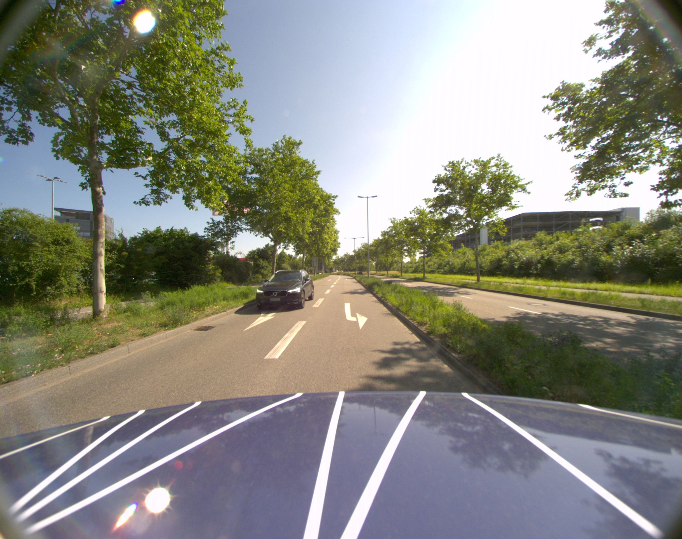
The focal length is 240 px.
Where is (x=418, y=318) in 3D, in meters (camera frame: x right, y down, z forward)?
(2.13, 1.28, 6.70)

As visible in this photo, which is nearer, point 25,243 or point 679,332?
point 679,332

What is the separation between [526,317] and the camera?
27.4ft

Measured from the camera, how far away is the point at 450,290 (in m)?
18.5

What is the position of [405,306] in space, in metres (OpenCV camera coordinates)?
(2.25, 1.20, 8.47)

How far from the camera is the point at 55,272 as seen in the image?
396 inches

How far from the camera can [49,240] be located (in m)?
9.66

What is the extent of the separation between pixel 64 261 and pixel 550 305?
21443 millimetres

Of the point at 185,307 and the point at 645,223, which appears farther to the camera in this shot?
the point at 645,223

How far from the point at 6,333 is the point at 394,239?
1902 inches

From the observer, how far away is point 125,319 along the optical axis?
26.2 feet

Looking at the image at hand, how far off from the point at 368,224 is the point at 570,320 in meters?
21.8

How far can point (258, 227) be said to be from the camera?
1700cm

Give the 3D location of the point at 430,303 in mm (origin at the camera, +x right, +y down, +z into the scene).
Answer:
(3330, 1169, 9008)

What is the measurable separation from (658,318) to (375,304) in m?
9.26

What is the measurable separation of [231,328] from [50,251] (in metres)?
9.61

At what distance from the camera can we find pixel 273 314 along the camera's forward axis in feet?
31.1

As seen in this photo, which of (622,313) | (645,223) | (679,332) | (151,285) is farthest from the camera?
(645,223)

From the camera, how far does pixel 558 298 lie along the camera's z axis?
38.7ft

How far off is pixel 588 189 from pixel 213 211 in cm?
1542

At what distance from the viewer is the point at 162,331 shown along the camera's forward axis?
641 cm

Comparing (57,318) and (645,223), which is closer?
(57,318)

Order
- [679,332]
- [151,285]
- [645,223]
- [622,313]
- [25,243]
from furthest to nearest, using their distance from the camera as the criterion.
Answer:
[645,223], [151,285], [25,243], [622,313], [679,332]
